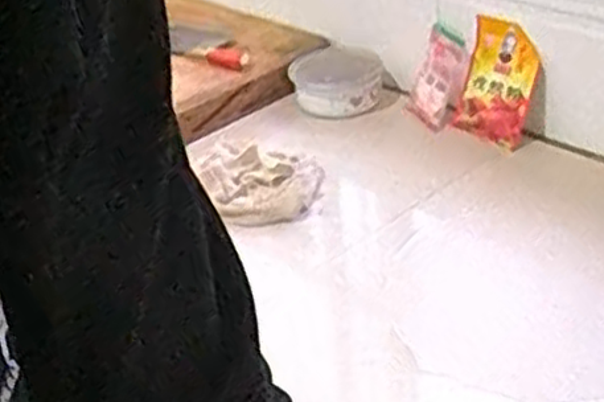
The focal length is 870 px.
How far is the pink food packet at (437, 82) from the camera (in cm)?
116.3
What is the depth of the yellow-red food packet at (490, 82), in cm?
109.8
